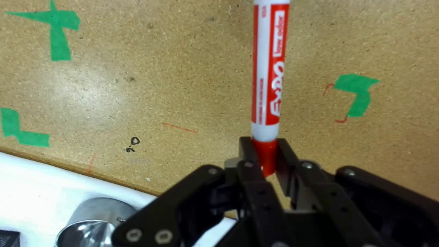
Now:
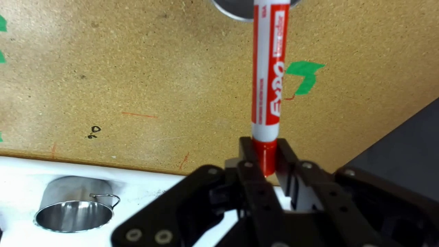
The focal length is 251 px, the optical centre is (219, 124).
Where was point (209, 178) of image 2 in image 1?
on the gripper
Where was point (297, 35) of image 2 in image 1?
[343, 43]
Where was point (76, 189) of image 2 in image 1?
[104, 210]
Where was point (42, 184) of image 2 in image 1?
[73, 205]
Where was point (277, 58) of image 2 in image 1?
moved
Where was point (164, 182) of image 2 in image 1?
hidden
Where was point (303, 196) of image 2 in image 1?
on the gripper
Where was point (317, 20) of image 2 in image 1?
[364, 27]
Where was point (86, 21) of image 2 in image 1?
[144, 22]
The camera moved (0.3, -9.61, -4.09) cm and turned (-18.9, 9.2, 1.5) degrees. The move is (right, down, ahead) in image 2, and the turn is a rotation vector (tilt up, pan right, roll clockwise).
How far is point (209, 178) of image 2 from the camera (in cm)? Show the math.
In image 1: it moves with the camera, so can't triangulate
Estimated depth ≈ 11.4 cm
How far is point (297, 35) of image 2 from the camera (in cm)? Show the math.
In image 1: (343, 43)
Lens distortion: small
With the camera's turn undone = (343, 43) rotated by (18.9, -9.2, -1.5) degrees = (310, -57)
Parallax in y = -57 − 35 = -92 px
Pixels from centre = -57 − 124 = -181 px
Depth = (focal length × move down − pixels from centre × move ahead) / parallax = (251 × (-9.61) − (-181) × (-4.09)) / (-92) = (-2412.11 − 740.29) / (-92) = -3152.4 / (-92) = 34.3 cm
